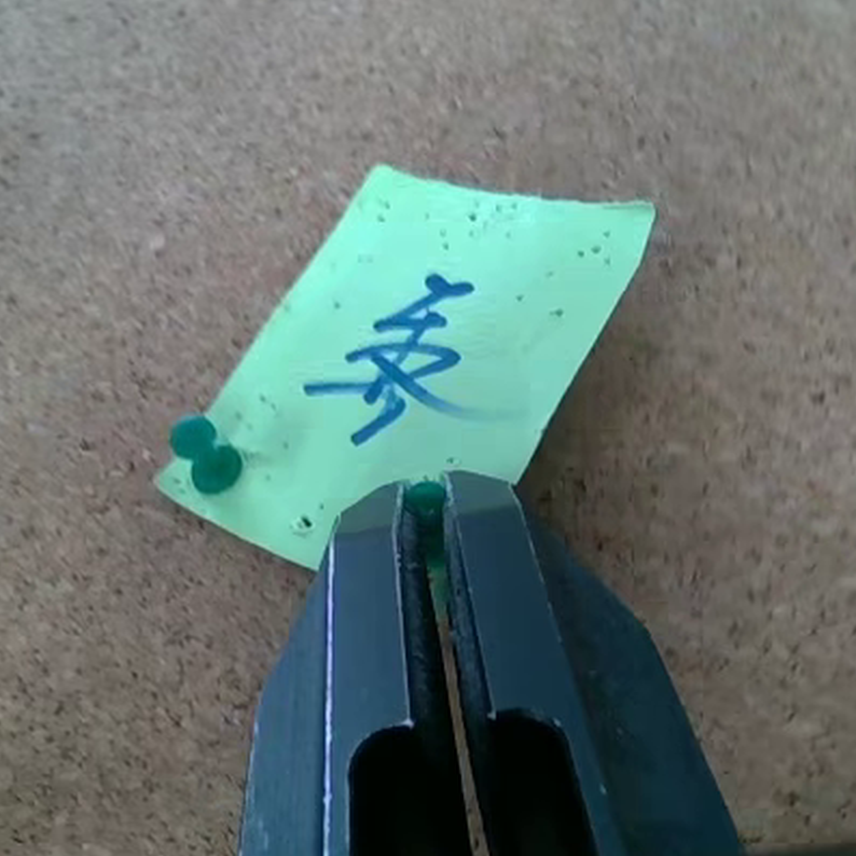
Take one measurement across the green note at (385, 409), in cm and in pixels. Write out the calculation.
Actual size ≈ 7.1 cm
Endpoints: (284, 556), (534, 197)
Apparent size = √((534 - 284)² + (556 - 197)²) = 437 px
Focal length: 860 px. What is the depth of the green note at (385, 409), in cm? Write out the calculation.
Distance = focal length · actual size / apparent size = 860 · 7.1 / 437 = 14.0 cm
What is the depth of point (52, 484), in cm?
13.7
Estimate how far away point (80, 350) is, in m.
0.149
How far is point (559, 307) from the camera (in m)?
0.127
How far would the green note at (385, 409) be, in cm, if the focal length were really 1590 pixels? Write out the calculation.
Distance = focal length · actual size / apparent size = 1590 · 7.1 / 437 = 25.8 cm
